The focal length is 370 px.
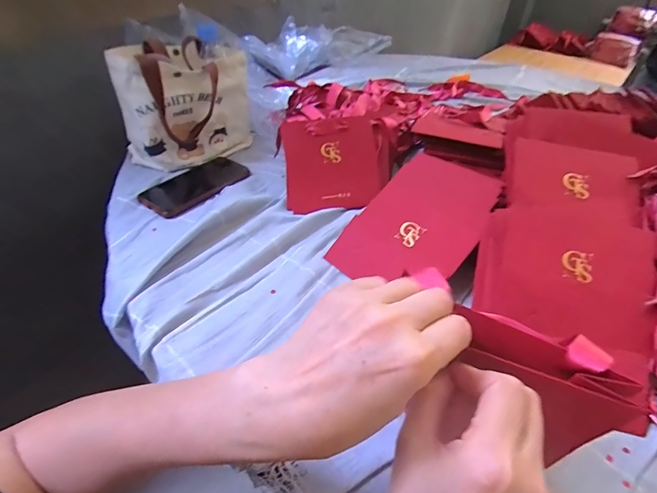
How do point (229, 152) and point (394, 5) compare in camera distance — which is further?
point (394, 5)

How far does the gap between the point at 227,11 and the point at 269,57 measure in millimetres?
195

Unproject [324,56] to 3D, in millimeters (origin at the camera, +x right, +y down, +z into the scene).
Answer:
(-11, -527, 1017)

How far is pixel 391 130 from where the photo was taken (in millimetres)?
606

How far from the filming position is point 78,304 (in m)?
0.576

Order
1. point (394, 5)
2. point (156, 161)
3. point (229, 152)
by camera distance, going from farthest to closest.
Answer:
point (394, 5), point (229, 152), point (156, 161)

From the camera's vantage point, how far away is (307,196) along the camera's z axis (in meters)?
0.546

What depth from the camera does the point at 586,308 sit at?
346mm

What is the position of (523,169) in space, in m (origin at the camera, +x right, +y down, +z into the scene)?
(0.227, -0.090, 0.426)

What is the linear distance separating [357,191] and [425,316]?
15.20 inches

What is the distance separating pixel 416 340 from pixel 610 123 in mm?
506

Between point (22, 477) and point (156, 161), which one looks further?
point (156, 161)

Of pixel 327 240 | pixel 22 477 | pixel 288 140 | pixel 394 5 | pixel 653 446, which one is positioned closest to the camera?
pixel 22 477

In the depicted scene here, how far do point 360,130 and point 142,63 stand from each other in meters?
0.318

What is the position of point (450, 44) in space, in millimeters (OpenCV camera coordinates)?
(672, -1118, 2024)

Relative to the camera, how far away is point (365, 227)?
462 millimetres

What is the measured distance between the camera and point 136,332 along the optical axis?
0.373 metres

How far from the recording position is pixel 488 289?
1.249 ft

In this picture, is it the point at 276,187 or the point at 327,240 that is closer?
the point at 327,240

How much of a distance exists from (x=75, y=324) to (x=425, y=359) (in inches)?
25.41

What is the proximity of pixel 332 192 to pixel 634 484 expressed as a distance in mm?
443

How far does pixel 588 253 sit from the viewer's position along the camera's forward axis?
365 millimetres

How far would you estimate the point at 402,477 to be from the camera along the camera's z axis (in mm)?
190
